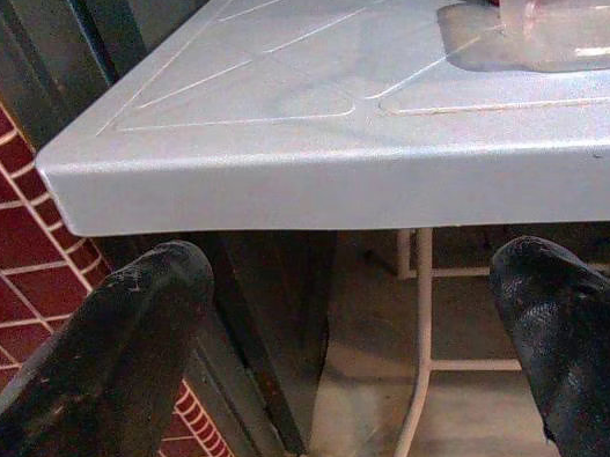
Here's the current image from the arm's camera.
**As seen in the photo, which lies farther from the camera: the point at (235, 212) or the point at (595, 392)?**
the point at (235, 212)

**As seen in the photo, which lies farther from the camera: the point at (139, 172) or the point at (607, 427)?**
the point at (139, 172)

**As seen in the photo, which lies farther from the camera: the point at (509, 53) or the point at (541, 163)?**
the point at (509, 53)

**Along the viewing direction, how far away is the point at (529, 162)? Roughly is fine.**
17 centimetres

